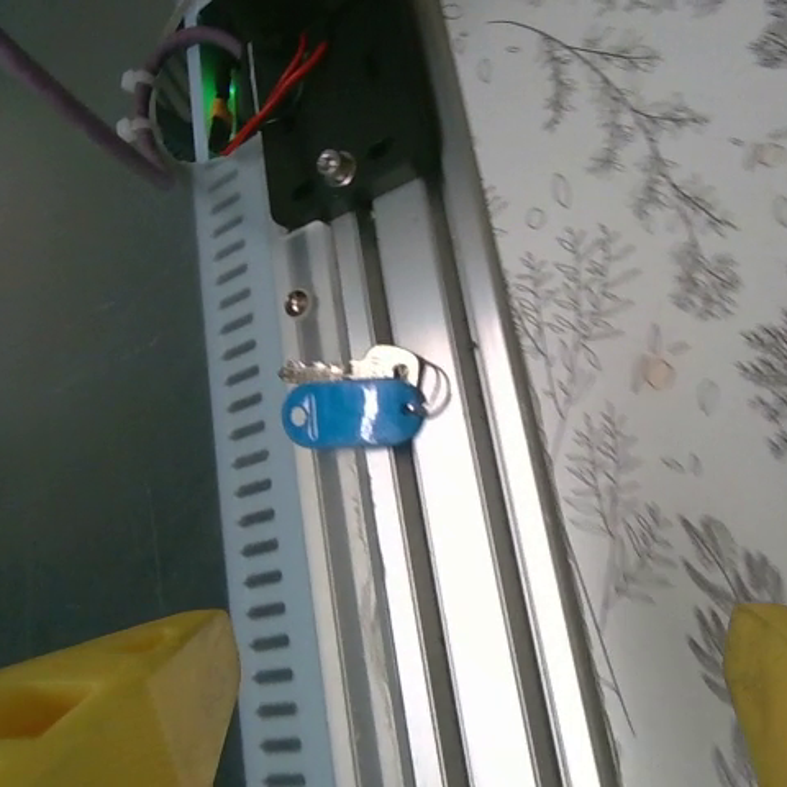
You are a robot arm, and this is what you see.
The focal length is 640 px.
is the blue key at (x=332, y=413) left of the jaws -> Yes.
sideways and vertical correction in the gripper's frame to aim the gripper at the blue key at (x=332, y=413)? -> 0.047 m to the left, 0.023 m down.
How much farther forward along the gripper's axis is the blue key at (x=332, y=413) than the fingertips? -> 0.118 m.
